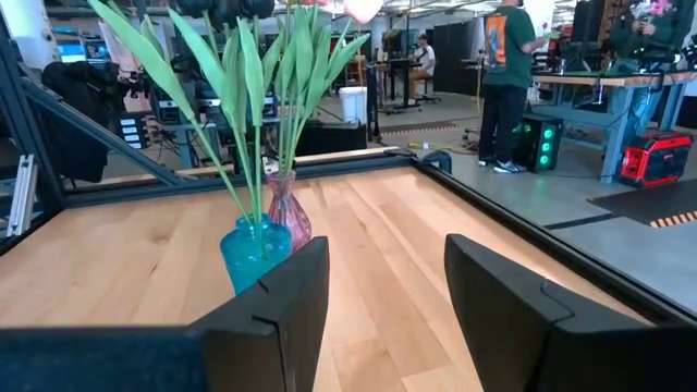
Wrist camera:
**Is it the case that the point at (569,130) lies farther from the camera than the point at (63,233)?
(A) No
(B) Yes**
(B) Yes

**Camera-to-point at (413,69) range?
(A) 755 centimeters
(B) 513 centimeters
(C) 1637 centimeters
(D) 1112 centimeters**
(B) 513 centimeters

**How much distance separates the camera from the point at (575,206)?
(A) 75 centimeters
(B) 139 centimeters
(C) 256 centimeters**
(C) 256 centimeters

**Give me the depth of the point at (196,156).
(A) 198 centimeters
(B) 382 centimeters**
(A) 198 centimeters

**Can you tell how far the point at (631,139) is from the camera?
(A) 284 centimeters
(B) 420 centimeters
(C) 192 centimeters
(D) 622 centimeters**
(A) 284 centimeters

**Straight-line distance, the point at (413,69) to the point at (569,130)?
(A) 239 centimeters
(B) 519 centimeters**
(A) 239 centimeters

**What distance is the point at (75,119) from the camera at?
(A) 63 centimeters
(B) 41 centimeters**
(A) 63 centimeters

